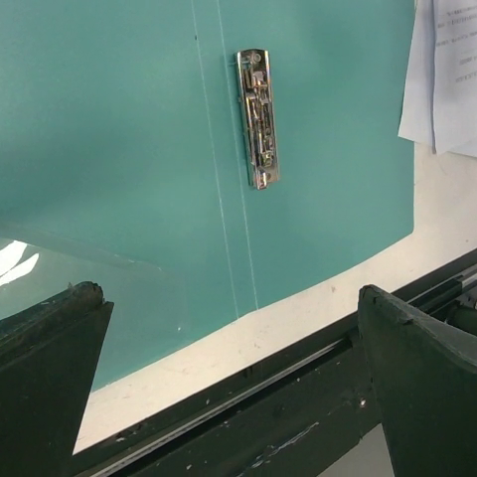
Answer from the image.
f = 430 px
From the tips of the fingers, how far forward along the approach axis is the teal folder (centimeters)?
12.0 cm.

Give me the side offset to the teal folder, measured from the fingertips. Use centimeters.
11.2 cm to the left.

